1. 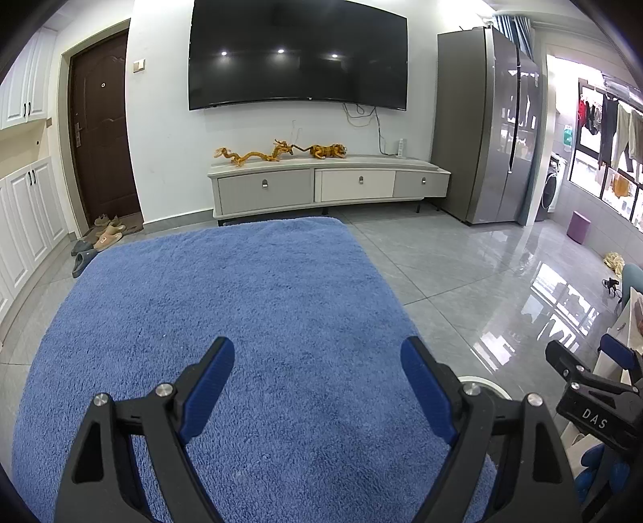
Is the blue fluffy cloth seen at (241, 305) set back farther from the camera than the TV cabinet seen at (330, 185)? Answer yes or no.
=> no
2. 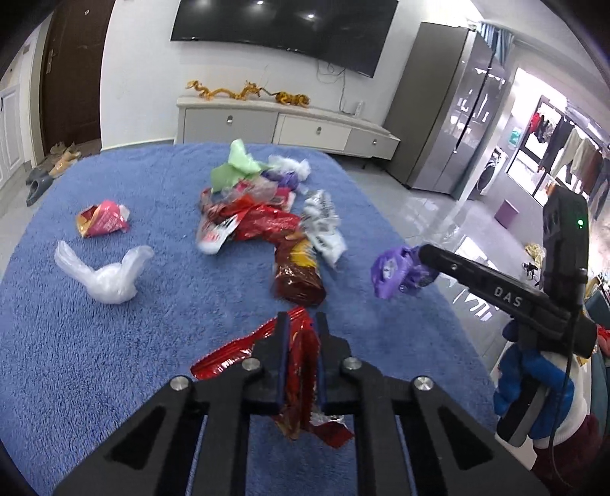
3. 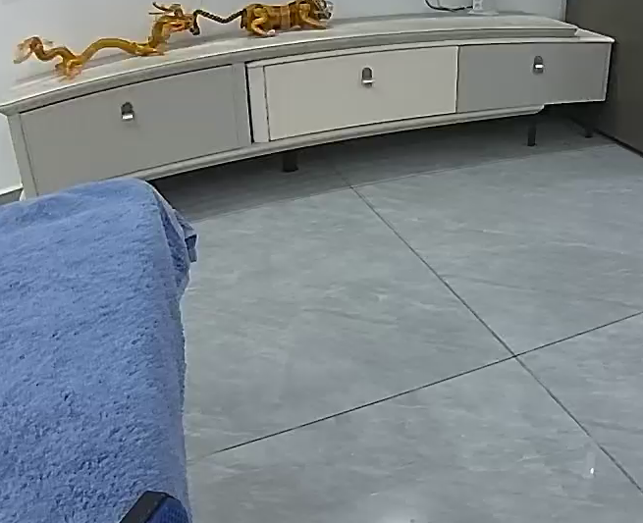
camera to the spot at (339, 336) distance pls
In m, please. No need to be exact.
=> 1.09 m
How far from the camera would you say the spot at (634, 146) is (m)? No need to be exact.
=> 1.80 m
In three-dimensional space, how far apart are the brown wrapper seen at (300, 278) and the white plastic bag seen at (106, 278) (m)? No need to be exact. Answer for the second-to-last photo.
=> 0.17 m
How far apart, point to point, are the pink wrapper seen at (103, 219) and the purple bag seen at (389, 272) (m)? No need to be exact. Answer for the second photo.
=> 0.30 m
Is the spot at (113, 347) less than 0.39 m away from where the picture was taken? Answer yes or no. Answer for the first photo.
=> yes
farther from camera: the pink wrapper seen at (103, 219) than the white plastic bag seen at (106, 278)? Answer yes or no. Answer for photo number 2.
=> yes
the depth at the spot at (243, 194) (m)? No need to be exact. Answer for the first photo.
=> 1.37 m
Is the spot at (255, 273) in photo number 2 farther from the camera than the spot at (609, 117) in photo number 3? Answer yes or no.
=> no
